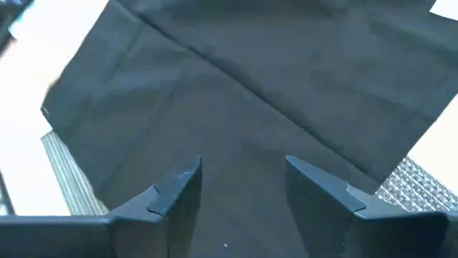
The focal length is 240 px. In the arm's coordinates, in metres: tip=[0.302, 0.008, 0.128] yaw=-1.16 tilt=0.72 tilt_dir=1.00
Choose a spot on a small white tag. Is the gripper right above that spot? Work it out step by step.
Small white tag: pixel (444, 11)
Where the gripper would land: (298, 175)
Error right in the picture ≈ 0.134 m
Error up in the picture ≈ 0.139 m
Picture right, in the arm's axes = (cos(yaw), sin(yaw)) = (cos(-1.16), sin(-1.16)) = (0.399, -0.917)
Picture up, in the arm's axes = (-sin(yaw), cos(yaw)) = (0.917, 0.399)
Move = error right · picture right + error up · picture up = 0.134 · (0.399, -0.917) + 0.139 · (0.917, 0.399) = (0.181, -0.067) m
Target = tip + move = (0.302, 0.008) + (0.181, -0.067) = (0.483, -0.059) m
Distance to move = √(0.181² + (-0.067)²) = 0.193 m
Lined up (within 0.02 m)? 0.193 ≥ 0.02, so no
